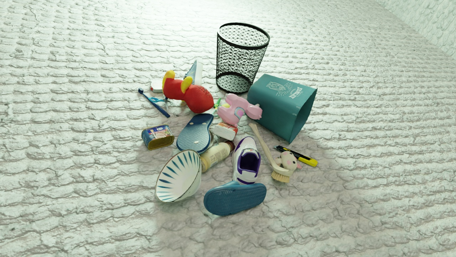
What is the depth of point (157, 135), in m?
1.08
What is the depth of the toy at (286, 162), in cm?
117.3
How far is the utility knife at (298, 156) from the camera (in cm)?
122.5
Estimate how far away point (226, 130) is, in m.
1.17
